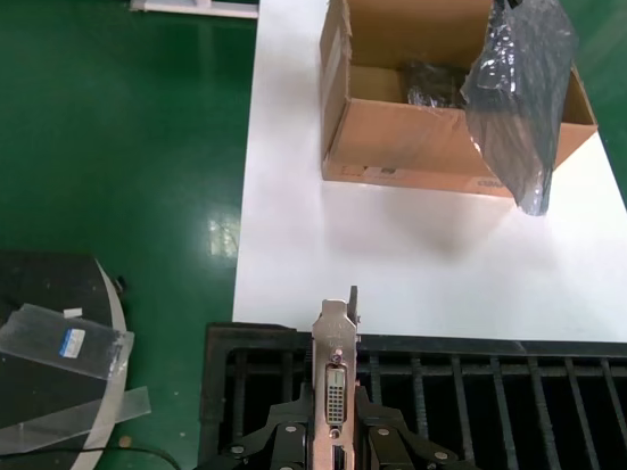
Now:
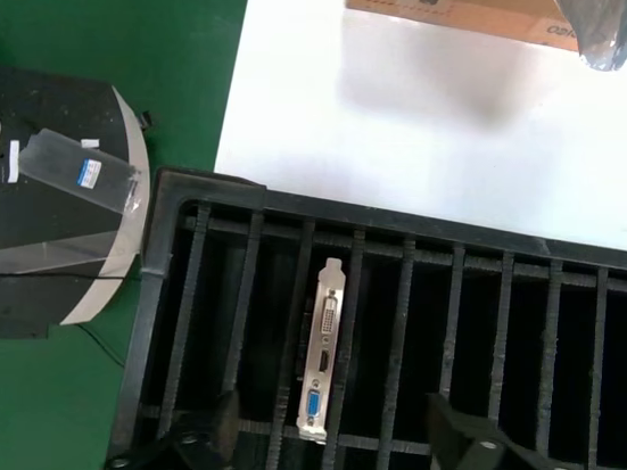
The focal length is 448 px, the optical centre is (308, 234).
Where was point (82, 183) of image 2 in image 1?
[65, 354]
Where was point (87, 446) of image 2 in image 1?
out of view
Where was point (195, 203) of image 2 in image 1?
[235, 351]
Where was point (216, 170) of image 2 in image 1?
[235, 322]
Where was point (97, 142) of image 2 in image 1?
[80, 311]
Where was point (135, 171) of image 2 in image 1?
[120, 335]
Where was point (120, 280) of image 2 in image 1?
[100, 451]
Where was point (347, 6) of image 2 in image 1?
[324, 179]
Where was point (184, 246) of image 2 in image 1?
[230, 392]
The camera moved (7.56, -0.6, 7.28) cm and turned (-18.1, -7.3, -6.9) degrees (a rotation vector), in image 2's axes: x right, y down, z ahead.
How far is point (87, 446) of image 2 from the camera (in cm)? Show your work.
Same point in image 1: out of view, so can't triangulate
Depth: about 105.4 cm
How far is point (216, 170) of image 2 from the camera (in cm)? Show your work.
Same point in image 1: (235, 322)
Lens distortion: small
Corrected for the turn = (235, 322) rotated by (18.1, 7.3, 6.9) degrees = (292, 173)
Parallax in x = 292 - 216 = 76 px
Pixels from centre = 292 - 308 = -16 px
Depth = (focal length * move right - pixels from centre * move ahead) / parallax = (448 * 7.56 - (-16) * 7.28) / 76 = (3386.88 - (-116.48)) / 76 = 3503.36 / 76 = 46.1 cm
